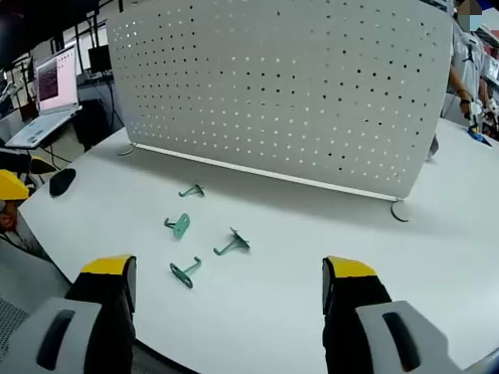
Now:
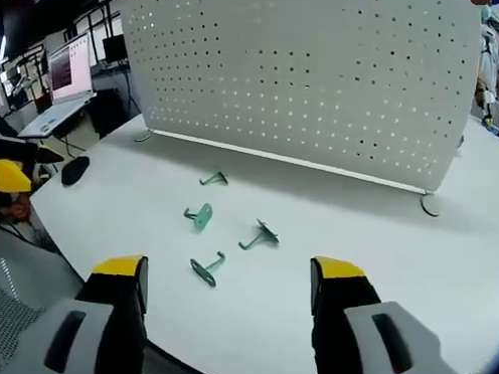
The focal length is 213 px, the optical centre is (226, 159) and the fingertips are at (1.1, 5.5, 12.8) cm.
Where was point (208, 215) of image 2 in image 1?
[185, 224]
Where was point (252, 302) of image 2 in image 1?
[226, 302]
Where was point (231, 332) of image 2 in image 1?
[208, 329]
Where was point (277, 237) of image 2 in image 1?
[248, 244]
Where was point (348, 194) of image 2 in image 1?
[318, 203]
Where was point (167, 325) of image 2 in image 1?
[150, 323]
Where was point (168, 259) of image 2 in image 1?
[149, 263]
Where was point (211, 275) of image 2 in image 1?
[189, 278]
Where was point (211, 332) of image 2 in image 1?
[190, 329]
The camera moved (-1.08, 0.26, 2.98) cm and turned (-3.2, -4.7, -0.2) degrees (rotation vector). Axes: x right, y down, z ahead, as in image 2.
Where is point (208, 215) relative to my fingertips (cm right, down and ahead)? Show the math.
Match in image 1: (185, 224)
Lens distortion: small
With the camera's turn undone = (185, 224) rotated by (3.2, 4.7, 0.2) degrees = (203, 210)
Shift in x = 203 − 208 = -5 px, too small to triangulate
Estimated depth ≈ 30.5 cm
Right of the camera ≈ -2.6 cm
Down from the camera ≈ 8.3 cm
Offset = (right, down, depth) − fingertips = (-2.6, 8.3, 30.5) − (1.1, 5.5, 12.8) = (-3.7, 2.8, 17.7) cm
Between the fingers? no
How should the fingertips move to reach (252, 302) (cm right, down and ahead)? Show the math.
Match in image 1: (226, 302)
Lens distortion: significant, but it mostly cancels in the depth
With the camera's turn undone = (226, 302) rotated by (3.2, 4.7, 0.2) degrees = (243, 286)
Shift in y = 286 − 302 = -16 px
Pixels from centre = 286 − 159 = 127 px
Depth = (focal length × move down − pixels from centre × move ahead) / shift = (213 × 0.26 − 127 × 2.98) / (-16) = (55.38 − 378.46) / (-16) = -323.08 / (-16) = 20.2 cm
Right of the camera ≈ 3.0 cm
Down from the camera ≈ 16.3 cm
Offset = (right, down, depth) − fingertips = (3.0, 16.3, 20.2) − (1.1, 5.5, 12.8) = (1.9, 10.8, 7.4) cm
Between the fingers? no
